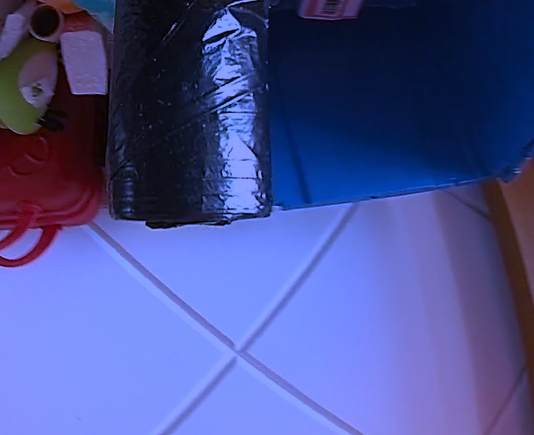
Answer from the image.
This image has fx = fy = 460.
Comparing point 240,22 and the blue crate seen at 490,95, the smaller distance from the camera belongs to point 240,22.
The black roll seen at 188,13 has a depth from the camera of 88 mm.
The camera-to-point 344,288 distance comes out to 710 mm.
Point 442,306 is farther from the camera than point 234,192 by 604 mm.
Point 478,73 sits 537 mm from the camera.
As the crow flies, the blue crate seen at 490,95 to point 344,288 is 355 mm.
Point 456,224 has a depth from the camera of 746 mm.
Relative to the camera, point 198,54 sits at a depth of 89 mm.
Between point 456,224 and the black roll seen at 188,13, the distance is 745 mm.
